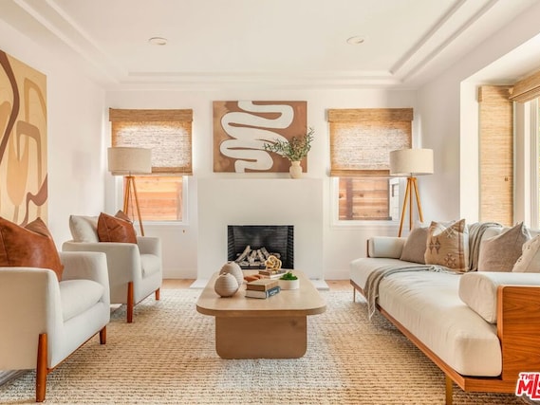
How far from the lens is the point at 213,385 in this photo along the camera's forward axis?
2.21 meters

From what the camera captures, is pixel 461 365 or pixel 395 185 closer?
pixel 461 365

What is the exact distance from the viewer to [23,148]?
140 inches

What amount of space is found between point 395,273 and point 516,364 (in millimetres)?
1433

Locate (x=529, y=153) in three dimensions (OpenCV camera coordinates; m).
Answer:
(2.54, -0.48, 4.12)

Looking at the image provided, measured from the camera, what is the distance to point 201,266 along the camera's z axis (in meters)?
5.11

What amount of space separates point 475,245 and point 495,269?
0.62 m

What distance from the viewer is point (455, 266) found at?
3264mm

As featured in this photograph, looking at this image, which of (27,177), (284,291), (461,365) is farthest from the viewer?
(27,177)

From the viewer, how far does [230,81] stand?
516cm

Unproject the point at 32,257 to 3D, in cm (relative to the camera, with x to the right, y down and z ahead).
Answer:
(-135, 31, 231)

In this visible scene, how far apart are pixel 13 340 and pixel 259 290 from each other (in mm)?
1349

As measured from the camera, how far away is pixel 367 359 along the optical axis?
102 inches

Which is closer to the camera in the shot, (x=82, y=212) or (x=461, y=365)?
(x=461, y=365)

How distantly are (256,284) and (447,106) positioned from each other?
10.9 ft

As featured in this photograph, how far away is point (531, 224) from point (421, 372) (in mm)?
2531

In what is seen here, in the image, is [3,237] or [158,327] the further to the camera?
[158,327]

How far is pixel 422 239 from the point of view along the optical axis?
3699mm

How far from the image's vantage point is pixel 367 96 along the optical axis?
17.9 ft

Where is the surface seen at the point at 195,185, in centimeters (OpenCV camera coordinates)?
(-98, -23, 542)

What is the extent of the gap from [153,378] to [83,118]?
140 inches

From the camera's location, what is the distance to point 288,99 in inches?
214

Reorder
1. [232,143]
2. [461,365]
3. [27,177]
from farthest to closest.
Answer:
[232,143] > [27,177] > [461,365]
